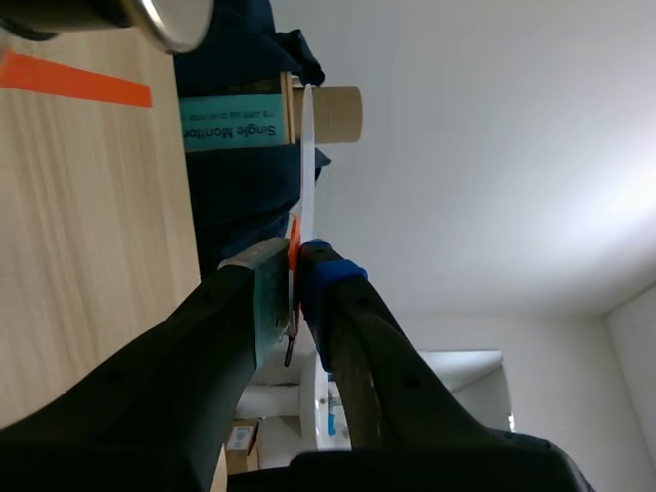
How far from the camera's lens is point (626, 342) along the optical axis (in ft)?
6.823

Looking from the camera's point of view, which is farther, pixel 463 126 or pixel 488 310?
pixel 488 310

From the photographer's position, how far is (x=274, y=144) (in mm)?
529

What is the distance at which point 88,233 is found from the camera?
285 mm

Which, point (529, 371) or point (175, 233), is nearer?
point (175, 233)

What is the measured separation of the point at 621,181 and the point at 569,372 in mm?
1367

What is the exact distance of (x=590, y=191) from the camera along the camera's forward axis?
128.4cm

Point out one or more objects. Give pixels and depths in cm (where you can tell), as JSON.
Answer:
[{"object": "cap", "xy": [169, 15], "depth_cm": 8.7}, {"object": "paddle", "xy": [306, 154]}]

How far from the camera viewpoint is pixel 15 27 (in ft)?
0.284

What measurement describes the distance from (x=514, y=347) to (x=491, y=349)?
4.97 inches

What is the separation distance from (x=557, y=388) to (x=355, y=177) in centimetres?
175.6

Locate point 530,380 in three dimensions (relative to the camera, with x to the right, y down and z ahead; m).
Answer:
(1.085, 0.759, 2.201)

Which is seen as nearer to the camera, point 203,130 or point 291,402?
point 203,130

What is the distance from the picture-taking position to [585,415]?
2103mm

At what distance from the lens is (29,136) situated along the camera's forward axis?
23.5 cm

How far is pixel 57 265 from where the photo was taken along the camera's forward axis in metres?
0.255

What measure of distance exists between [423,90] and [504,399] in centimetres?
189.1

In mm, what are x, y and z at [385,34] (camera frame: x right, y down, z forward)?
(113, -460, 873)
